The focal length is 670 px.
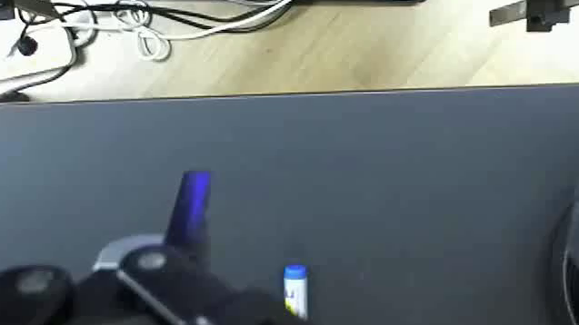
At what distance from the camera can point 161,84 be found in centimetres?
141.3

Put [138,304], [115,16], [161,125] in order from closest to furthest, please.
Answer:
[138,304], [161,125], [115,16]

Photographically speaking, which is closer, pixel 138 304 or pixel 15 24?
pixel 138 304

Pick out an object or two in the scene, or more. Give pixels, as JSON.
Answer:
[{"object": "marker", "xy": [295, 293]}]

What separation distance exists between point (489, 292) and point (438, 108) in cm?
15.8

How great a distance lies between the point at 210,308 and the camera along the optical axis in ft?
0.32

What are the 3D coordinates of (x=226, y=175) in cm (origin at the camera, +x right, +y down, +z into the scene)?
(-5.1, 1.0, 53.8)

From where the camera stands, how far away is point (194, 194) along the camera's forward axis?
0.15 metres

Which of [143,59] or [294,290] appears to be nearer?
[294,290]

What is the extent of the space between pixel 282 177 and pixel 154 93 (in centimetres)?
93.4

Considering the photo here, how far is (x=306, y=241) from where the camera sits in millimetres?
548

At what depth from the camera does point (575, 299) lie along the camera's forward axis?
52.7cm

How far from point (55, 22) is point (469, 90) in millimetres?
1096

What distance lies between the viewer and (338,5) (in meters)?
1.40

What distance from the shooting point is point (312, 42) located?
140.8 cm

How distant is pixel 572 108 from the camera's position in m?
0.54

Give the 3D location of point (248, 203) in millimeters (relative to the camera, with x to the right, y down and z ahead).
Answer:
(-33, 33, 542)

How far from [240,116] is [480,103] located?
0.19 meters
